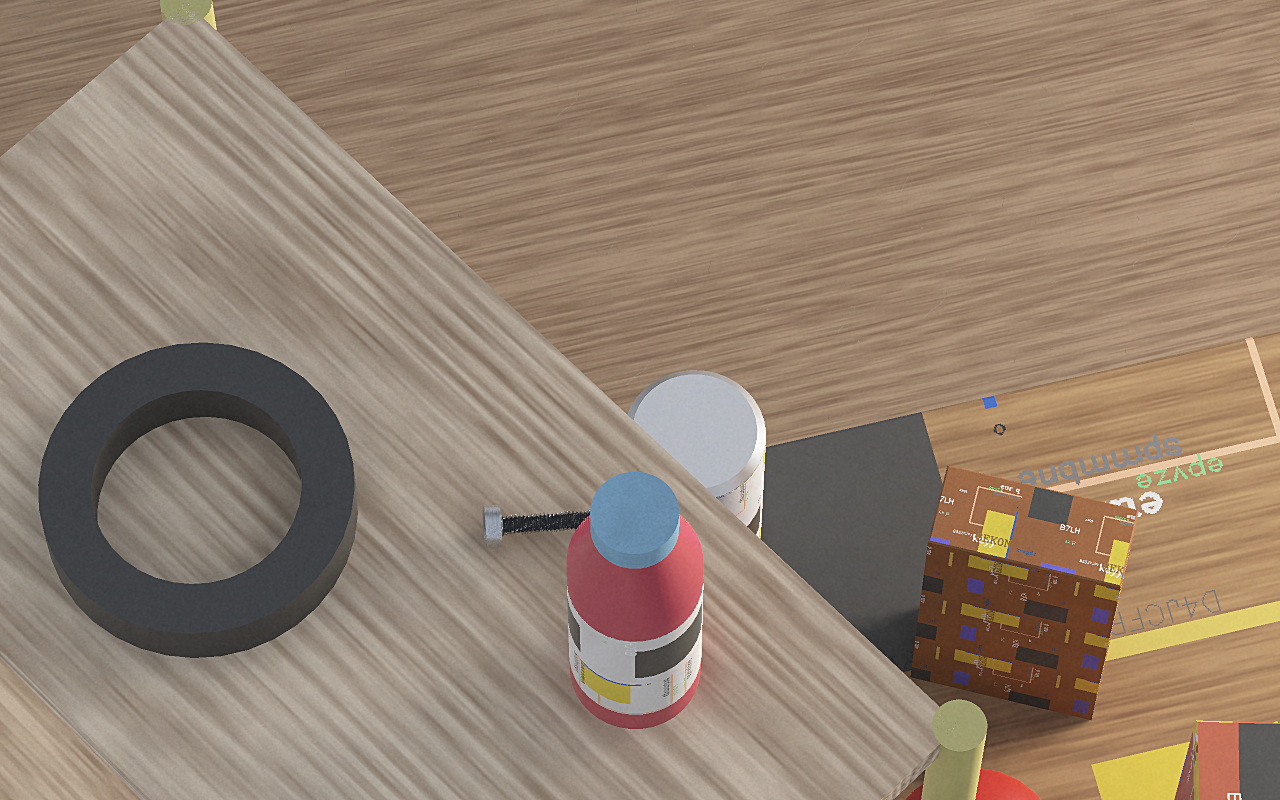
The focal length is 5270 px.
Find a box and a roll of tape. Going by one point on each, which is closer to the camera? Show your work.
Box: at (1021, 591), depth ≈ 239.1 cm
Roll of tape: at (159, 402), depth ≈ 191.9 cm
Compare the depths: 191.9 < 239.1
Closer to the camera: roll of tape
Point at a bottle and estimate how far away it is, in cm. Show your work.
Pixel: (635, 604)
Edges: (567, 600), (702, 600)
Apparent size = 702 - 567 = 135 px
True size ≈ 4.6 cm
Depth = focal length × true size / apparent size = 5270 × 4.6 / 135 = 179.6 cm
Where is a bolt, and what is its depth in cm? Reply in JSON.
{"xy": [525, 523], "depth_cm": 191.1}
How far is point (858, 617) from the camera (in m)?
2.53
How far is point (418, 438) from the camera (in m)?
1.94
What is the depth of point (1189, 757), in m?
2.35
